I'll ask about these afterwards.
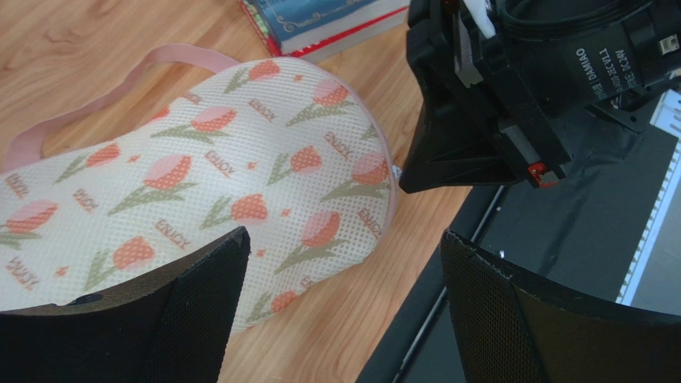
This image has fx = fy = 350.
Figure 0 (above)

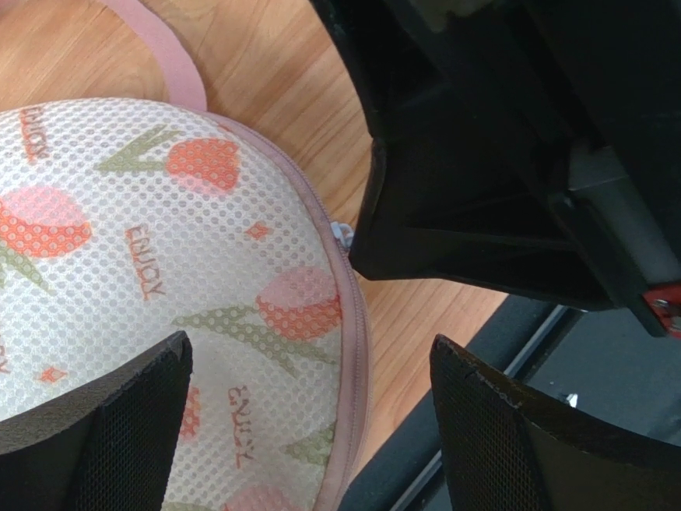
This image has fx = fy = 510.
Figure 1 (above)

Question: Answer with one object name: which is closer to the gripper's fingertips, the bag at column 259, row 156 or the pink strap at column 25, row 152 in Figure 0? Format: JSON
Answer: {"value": "bag"}

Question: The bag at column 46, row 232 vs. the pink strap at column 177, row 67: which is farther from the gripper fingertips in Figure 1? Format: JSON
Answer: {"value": "pink strap"}

